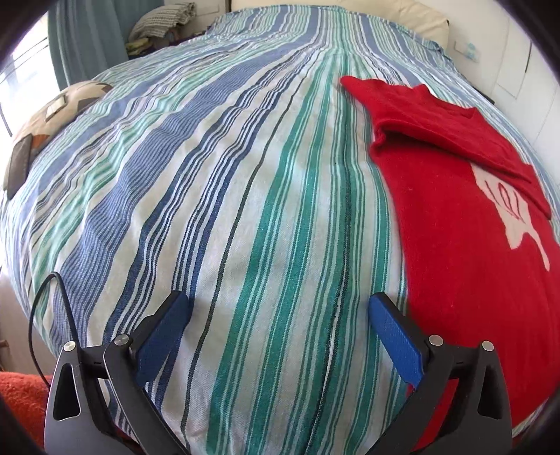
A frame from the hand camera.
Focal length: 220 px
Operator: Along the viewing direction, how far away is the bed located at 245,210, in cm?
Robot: ~12.2 cm
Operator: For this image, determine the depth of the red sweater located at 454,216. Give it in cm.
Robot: ~11.1 cm
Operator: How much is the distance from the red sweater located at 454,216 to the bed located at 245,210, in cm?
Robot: ~13.9 cm
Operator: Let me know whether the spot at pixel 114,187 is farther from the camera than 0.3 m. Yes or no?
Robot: No
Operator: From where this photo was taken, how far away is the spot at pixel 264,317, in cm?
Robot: ~9.2 cm
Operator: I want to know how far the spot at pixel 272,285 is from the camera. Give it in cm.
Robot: ~9.9 cm
